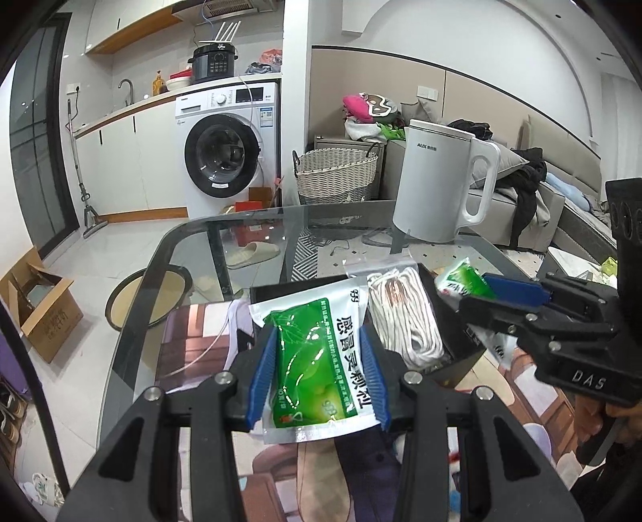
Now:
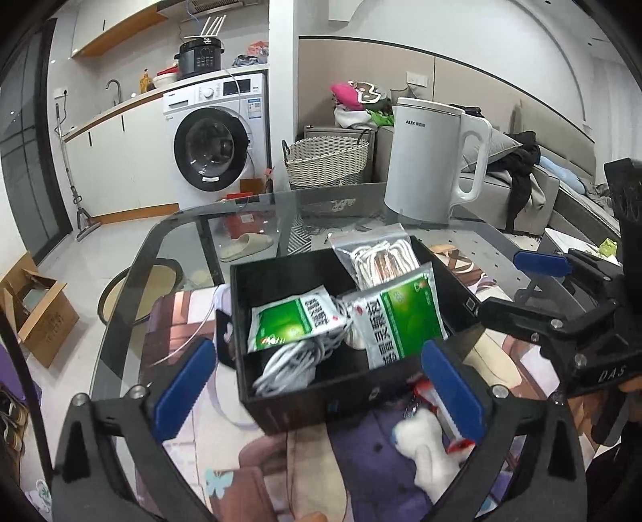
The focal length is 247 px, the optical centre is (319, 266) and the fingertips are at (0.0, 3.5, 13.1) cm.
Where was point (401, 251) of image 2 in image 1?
[410, 278]
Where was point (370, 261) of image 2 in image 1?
[381, 288]
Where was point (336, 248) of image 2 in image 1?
[349, 275]
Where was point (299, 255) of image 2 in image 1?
[314, 279]
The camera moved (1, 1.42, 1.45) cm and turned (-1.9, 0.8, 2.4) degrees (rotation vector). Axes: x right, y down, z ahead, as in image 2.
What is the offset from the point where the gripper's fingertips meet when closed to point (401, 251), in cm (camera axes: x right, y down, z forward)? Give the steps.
In image 1: (410, 278)
Lens distortion: too large to triangulate
Depth ≈ 21.0 cm
Right of the camera ≈ 7.3 cm
Down from the camera ≈ -1.4 cm
From the fingertips = (right, down, depth) - fingertips = (7.3, -1.4, 21.0) - (0.0, 3.5, 13.1) = (7.3, -4.9, 7.9) cm
Is that point where the fingertips would close? no
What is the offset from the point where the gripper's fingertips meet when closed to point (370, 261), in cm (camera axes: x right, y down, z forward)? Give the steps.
In image 1: (381, 288)
Lens distortion: small
Corrected for the turn = (381, 288) rotated by (1.9, -0.8, -2.4) degrees = (378, 277)
Parallax in y = 277 - 261 = 16 px
Pixels from centre = 277 - 266 = 11 px
Depth = (focal length * move down - pixels from centre * move ahead) / parallax = (247 * 1.42 - 11 * 1.45) / 16 = (350.74 - 15.95) / 16 = 334.79 / 16 = 20.9 cm
Right of the camera = (x - centre x) * depth / focal length = (370 - 319) * 20.9 / 247 = 4.3 cm
Down from the camera = (y - centre y) * depth / focal length = (261 - 266) * 20.9 / 247 = -0.4 cm
From the fingertips = (right, down, depth) - fingertips = (4.3, -0.4, 20.9) - (0.0, 3.5, 13.1) = (4.3, -3.9, 7.8) cm
Is that point where the fingertips would close? no
